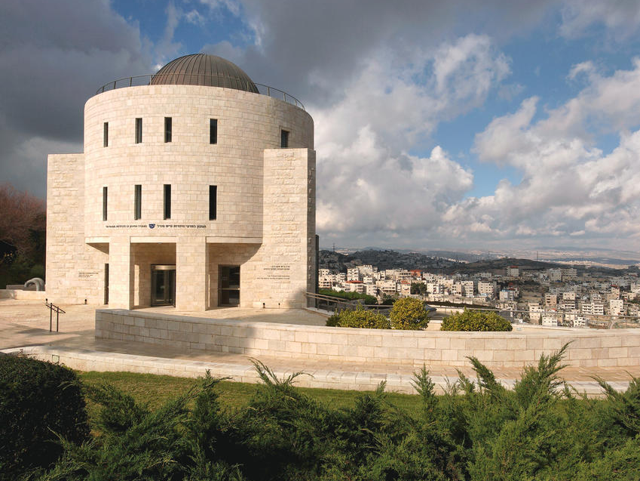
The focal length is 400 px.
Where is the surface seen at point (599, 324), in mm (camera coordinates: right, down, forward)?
(9153, 2738, 12965)

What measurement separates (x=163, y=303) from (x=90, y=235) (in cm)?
529

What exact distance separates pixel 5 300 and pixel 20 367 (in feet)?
87.6

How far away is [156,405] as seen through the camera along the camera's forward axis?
6501 mm

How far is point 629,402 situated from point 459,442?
6.86 feet

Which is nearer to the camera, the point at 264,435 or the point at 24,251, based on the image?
the point at 264,435

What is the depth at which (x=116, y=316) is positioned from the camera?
12604mm

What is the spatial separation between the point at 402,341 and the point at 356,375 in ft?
6.63

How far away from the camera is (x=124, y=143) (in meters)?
20.9

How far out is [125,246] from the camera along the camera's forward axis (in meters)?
20.8

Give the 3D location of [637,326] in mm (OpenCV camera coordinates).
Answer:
(9142, 2475, 11388)

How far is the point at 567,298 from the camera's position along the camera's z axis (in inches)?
1005

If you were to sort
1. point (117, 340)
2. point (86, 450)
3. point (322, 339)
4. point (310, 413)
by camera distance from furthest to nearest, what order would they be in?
1. point (117, 340)
2. point (322, 339)
3. point (310, 413)
4. point (86, 450)

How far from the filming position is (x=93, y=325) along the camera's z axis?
16556 mm

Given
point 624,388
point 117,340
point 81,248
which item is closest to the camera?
point 624,388

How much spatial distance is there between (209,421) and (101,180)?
2156cm

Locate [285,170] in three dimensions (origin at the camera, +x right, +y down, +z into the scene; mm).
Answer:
(-1805, -3671, 21149)

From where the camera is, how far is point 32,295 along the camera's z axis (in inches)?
1003

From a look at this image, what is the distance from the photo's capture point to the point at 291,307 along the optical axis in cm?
2071

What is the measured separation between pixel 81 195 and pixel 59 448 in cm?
2349

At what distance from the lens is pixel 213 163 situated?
20651mm

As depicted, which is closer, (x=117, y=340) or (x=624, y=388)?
(x=624, y=388)

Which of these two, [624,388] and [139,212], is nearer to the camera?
[624,388]
